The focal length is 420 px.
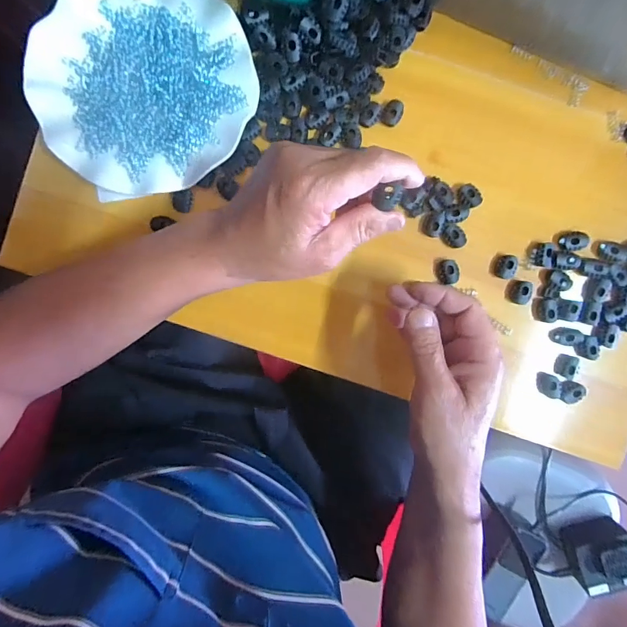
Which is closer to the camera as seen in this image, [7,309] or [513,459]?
[7,309]

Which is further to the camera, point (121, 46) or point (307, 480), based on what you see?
point (307, 480)

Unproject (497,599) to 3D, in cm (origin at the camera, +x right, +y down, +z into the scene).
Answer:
(24.4, 37.4, 57.4)

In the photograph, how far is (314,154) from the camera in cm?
23.3

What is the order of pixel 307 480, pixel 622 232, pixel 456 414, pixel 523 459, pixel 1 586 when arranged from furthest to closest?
pixel 523 459, pixel 307 480, pixel 622 232, pixel 456 414, pixel 1 586

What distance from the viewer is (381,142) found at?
361mm

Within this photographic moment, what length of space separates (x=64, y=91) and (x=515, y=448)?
0.670m

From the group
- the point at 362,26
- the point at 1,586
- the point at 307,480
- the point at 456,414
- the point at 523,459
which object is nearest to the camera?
the point at 1,586

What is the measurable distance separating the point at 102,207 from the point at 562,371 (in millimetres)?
439

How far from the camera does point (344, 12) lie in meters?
0.317

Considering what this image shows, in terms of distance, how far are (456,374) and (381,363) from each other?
0.298 feet

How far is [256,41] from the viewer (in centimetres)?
34.1

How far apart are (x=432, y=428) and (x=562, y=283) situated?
7.83 inches

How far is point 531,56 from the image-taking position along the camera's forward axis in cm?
35.1

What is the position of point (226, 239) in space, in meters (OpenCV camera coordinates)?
(-0.055, -0.048, 0.263)

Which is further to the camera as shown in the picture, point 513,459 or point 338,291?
point 513,459

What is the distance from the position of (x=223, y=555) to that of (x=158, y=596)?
0.075 m

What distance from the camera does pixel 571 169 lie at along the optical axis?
363 millimetres

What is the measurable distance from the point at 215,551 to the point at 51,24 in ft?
1.441

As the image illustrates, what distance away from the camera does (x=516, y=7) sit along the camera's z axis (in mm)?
307

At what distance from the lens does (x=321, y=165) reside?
226 mm

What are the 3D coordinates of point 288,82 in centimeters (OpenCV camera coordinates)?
(-2.1, -19.8, 34.2)

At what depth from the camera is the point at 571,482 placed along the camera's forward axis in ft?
1.985
